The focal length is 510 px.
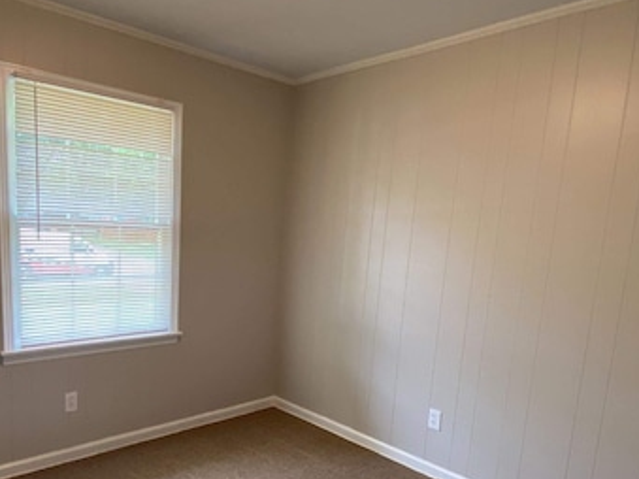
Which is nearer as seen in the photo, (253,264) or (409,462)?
(409,462)

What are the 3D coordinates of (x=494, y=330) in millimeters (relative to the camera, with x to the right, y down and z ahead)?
(873, 492, 2754)

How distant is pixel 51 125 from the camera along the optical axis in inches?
98.2

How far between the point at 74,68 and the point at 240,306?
70.0 inches

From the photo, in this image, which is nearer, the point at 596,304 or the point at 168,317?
the point at 596,304

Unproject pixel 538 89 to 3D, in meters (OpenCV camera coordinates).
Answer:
(0.99, -0.68, 2.71)

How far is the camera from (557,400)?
2545mm

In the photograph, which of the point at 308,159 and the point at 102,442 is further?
the point at 308,159

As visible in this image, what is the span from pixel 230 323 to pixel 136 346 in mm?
736

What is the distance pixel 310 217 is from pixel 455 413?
158cm

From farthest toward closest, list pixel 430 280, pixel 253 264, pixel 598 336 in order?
pixel 253 264, pixel 430 280, pixel 598 336

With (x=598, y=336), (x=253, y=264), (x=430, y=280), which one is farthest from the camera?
(x=253, y=264)

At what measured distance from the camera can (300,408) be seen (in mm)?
3649

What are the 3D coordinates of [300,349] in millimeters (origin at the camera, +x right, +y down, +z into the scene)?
(-159, 821, 3665)

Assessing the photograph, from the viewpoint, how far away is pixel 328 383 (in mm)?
3477

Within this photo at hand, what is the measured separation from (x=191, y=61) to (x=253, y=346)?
6.34 ft

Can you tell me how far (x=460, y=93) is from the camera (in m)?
2.95

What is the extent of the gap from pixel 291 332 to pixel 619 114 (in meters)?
2.27

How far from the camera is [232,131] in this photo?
339 centimetres

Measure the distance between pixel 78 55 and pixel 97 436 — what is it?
211 cm

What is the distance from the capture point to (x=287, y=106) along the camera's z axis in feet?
12.3

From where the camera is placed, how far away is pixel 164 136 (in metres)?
3.02

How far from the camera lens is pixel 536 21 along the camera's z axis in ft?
8.91
